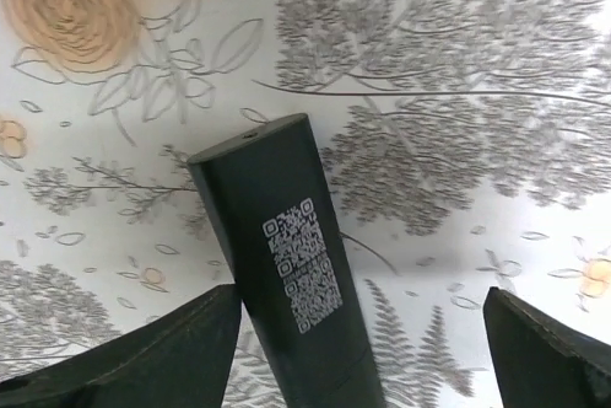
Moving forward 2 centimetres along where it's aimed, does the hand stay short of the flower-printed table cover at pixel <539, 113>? yes
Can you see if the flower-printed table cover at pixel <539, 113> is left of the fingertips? no
